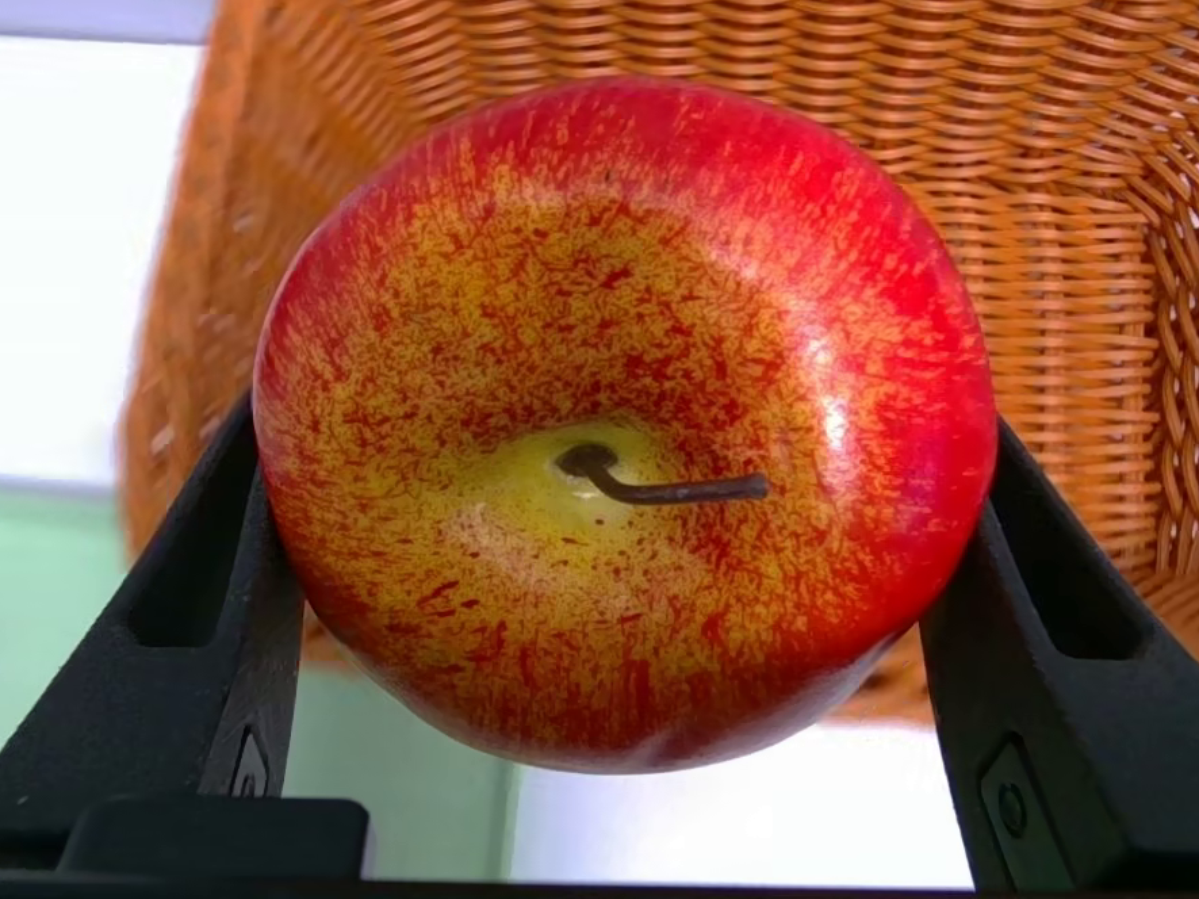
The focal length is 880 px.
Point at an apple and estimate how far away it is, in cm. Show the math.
Position in the image: (624, 298)
Opposite edges: (278, 526), (977, 326)
Size in the image = sqrt((977 - 278)^2 + (526 - 326)^2) = 727 px
Real size ≈ 6.9 cm
Depth = focal length * real size / size in the image = 880 * 6.9 / 727 = 8.4 cm
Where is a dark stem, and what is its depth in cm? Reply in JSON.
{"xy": [587, 461], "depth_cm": 8.2}
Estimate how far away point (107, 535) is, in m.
0.27
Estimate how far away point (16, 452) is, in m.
0.28
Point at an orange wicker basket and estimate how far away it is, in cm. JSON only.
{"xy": [1104, 81], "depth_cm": 23.6}
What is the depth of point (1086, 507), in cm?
24.6
